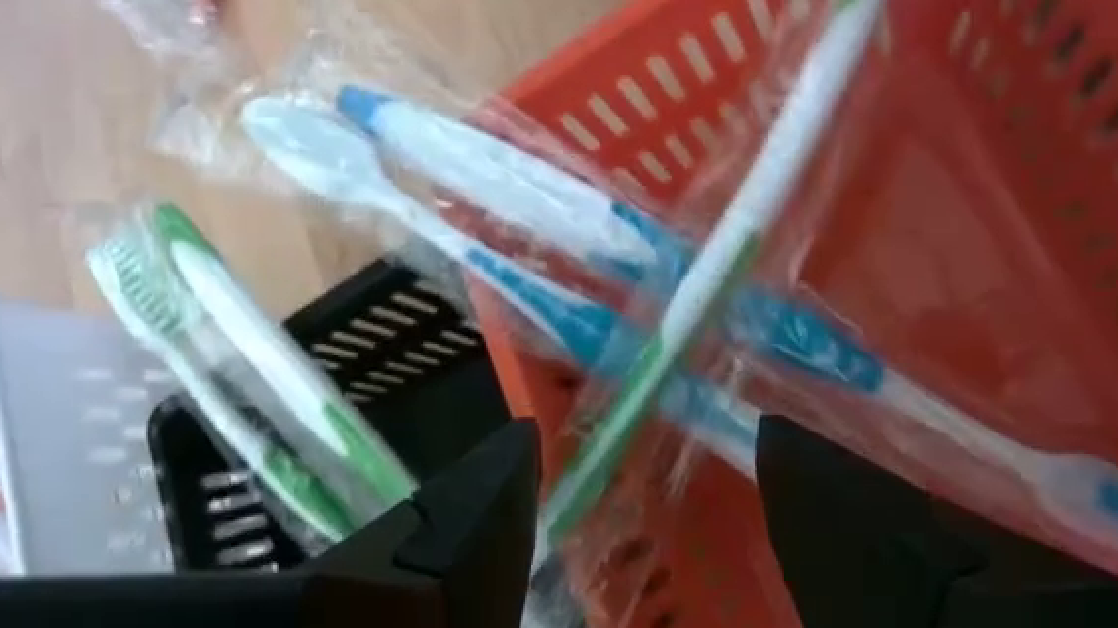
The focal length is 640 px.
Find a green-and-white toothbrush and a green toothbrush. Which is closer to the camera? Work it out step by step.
Green-and-white toothbrush: at (159, 311), depth ≈ 14.8 cm
Green toothbrush: at (800, 125), depth ≈ 11.3 cm
Compare the depths: 11.3 < 14.8
Closer: green toothbrush
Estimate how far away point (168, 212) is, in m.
0.15
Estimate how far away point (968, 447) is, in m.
0.12
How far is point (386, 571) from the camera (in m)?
0.06
